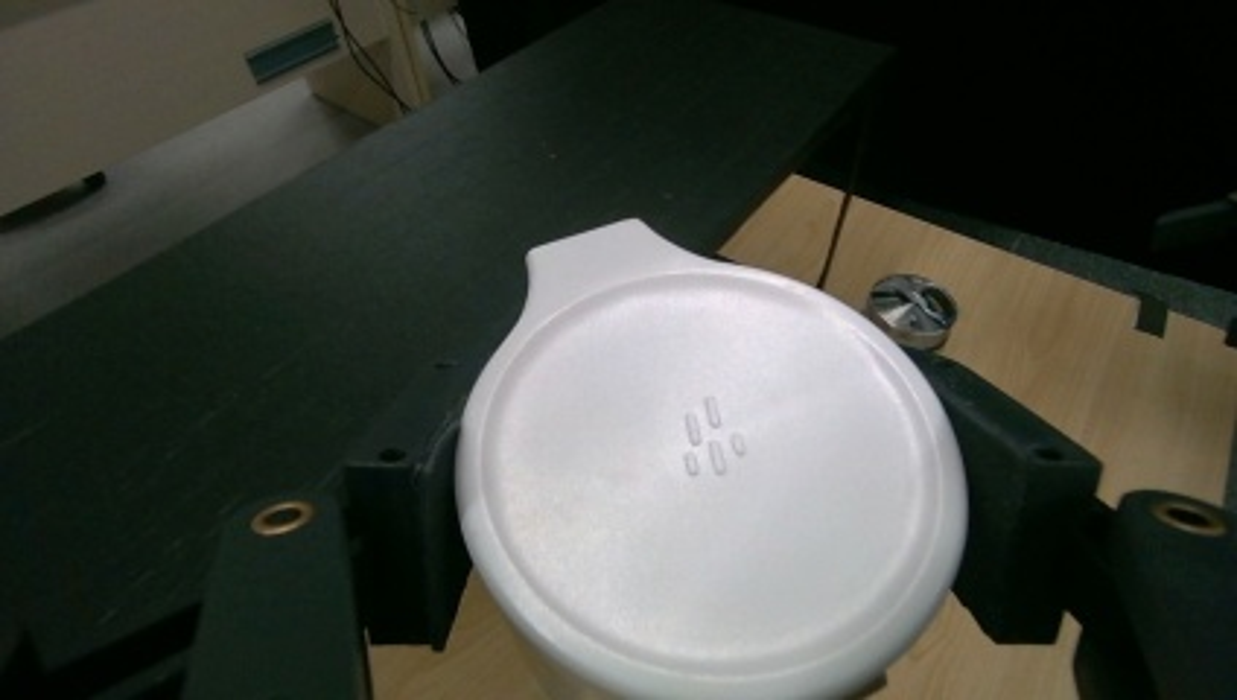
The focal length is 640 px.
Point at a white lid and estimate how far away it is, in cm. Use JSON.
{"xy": [710, 488], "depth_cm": 8.3}
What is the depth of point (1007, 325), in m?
0.60
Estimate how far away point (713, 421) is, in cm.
8.8
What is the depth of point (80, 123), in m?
1.23
